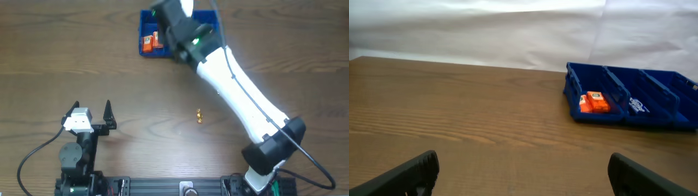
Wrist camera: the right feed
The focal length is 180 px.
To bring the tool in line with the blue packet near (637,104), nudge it right.
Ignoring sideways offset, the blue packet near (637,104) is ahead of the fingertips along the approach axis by 31.3 centimeters.
